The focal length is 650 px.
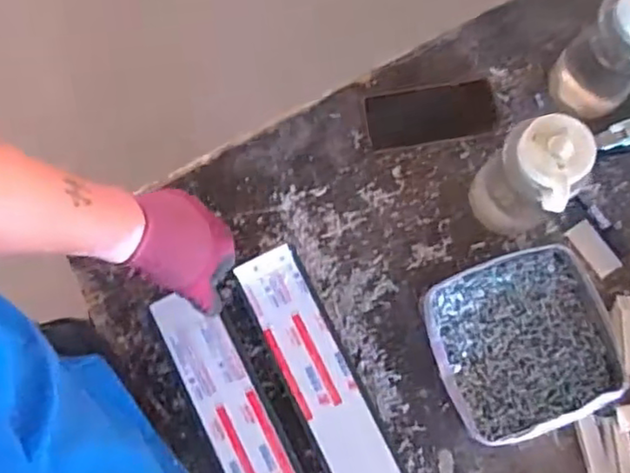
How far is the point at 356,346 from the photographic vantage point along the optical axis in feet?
2.450

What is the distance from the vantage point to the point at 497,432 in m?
0.702

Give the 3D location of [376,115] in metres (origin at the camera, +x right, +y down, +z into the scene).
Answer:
(0.077, -0.151, 0.801)

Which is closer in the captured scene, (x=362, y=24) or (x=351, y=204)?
(x=351, y=204)

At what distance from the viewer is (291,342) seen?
732 mm

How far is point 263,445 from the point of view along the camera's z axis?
2.324 feet

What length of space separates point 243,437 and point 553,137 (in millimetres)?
443

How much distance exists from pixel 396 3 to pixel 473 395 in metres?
1.017

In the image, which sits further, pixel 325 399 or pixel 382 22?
pixel 382 22

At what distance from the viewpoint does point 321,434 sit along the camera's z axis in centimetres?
71.0

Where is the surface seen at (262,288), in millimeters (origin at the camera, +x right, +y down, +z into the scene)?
(-58, 58, 737)

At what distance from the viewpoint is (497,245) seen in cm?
76.5

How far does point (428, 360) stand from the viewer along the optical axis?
746 mm

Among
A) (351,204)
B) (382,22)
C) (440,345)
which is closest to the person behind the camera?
(440,345)

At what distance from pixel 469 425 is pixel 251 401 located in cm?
23.8

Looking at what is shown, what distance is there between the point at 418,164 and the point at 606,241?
0.241 m

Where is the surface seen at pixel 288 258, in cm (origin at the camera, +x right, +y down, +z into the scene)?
(-3.0, 2.5, 73.9)

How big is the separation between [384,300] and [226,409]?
21.5 cm

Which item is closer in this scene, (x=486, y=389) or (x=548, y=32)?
(x=486, y=389)

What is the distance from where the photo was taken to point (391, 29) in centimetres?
150.6

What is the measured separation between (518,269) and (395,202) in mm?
163

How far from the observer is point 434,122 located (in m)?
0.802

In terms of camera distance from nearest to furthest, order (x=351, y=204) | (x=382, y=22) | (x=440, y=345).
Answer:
(x=440, y=345), (x=351, y=204), (x=382, y=22)
